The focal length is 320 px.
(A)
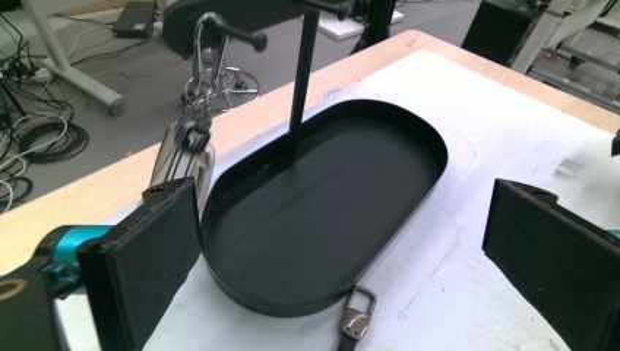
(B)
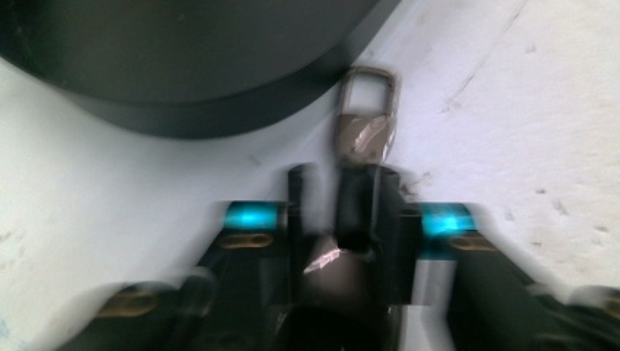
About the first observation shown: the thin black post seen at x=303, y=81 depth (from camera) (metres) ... 0.28
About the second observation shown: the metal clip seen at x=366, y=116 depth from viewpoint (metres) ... 0.12
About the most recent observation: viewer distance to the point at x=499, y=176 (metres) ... 0.12
